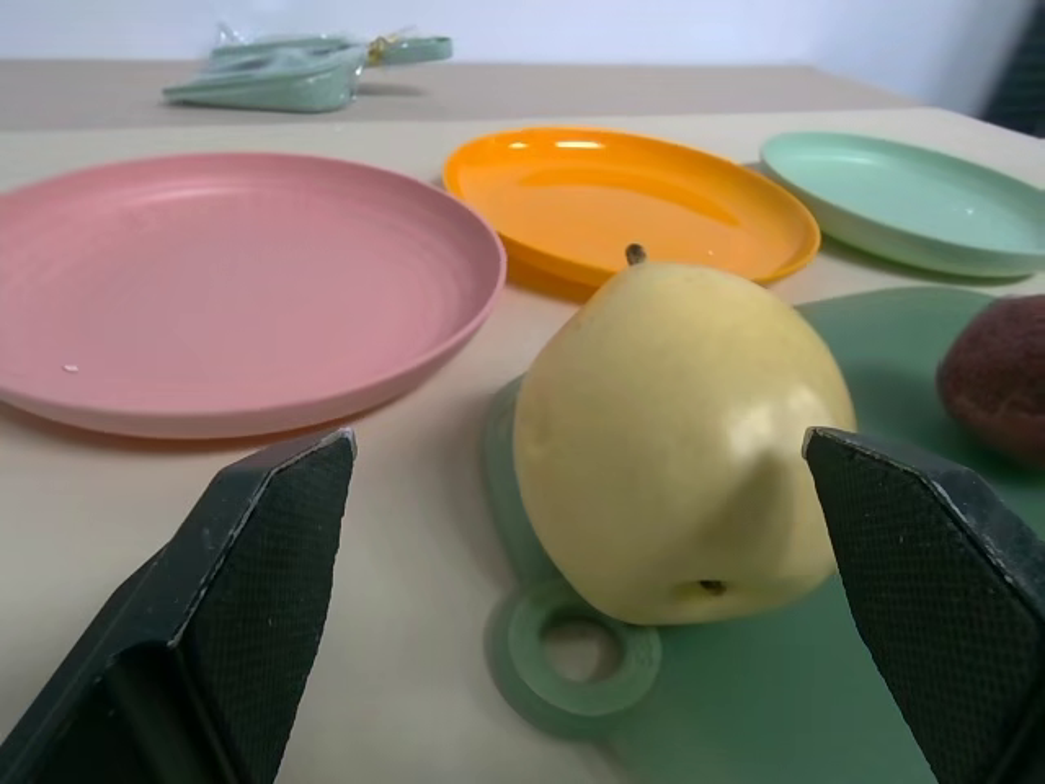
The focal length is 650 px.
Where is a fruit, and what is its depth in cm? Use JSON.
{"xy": [665, 409], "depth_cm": 11.4}
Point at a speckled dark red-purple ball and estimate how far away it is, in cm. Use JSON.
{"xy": [991, 371], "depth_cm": 19.8}
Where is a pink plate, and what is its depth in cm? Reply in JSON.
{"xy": [190, 294], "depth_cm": 24.4}
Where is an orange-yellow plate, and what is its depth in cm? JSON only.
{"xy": [567, 195], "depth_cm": 36.8}
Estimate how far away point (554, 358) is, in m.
0.14
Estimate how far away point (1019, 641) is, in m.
0.06
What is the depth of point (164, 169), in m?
0.28
